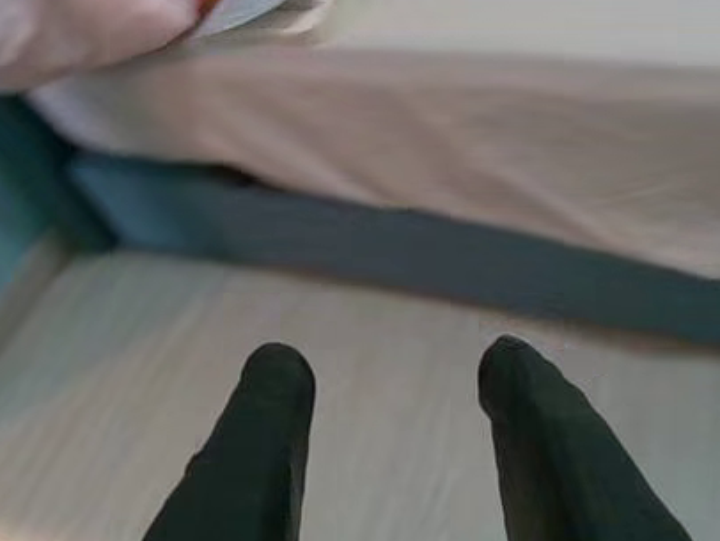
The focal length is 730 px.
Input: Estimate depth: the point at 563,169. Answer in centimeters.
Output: Maybe 70.1 cm.
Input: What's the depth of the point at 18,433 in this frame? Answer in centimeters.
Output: I'd say 104.0 cm.
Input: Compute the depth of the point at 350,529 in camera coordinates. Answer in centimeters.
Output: Roughly 86.1 cm from the viewpoint.
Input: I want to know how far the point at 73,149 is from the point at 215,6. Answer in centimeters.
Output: I'd say 39.2 cm.
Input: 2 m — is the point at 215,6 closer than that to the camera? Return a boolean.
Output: true
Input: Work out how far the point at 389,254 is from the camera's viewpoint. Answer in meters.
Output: Roughly 0.939 m from the viewpoint.
